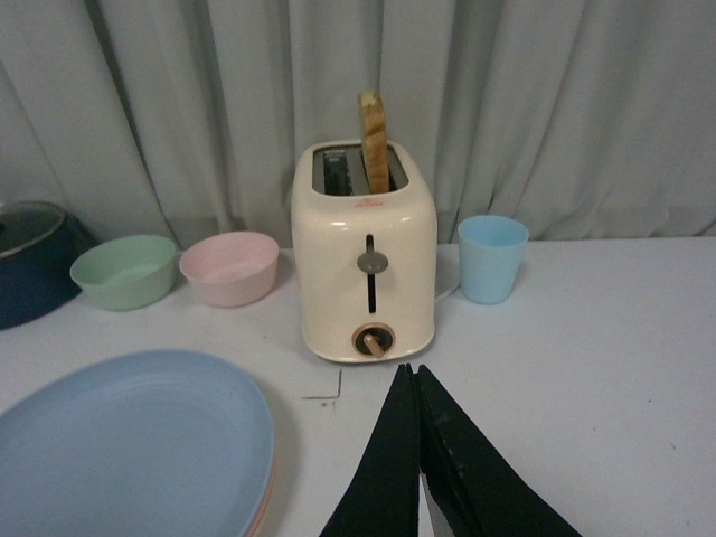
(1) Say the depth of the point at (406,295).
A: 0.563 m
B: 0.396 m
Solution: B: 0.396 m
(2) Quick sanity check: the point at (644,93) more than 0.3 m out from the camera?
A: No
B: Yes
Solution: B: Yes
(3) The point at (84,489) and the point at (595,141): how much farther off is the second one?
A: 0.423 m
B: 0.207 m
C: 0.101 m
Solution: B: 0.207 m
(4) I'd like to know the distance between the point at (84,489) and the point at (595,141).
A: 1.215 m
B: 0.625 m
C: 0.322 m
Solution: B: 0.625 m
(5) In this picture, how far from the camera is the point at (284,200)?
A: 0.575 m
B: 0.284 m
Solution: A: 0.575 m
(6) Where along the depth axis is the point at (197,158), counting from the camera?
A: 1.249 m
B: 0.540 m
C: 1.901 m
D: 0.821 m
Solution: B: 0.540 m
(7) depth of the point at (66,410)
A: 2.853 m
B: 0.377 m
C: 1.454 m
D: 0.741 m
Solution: B: 0.377 m
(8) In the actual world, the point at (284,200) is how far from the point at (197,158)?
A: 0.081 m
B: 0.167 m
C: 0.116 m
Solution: C: 0.116 m
